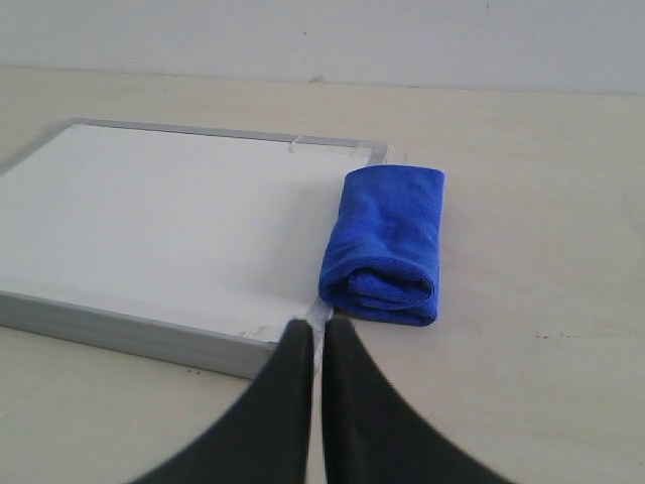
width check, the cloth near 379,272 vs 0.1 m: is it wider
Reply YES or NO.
NO
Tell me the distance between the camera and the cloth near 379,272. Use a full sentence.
From the viewpoint of this photo, the cloth near 379,272 is 0.328 m away.
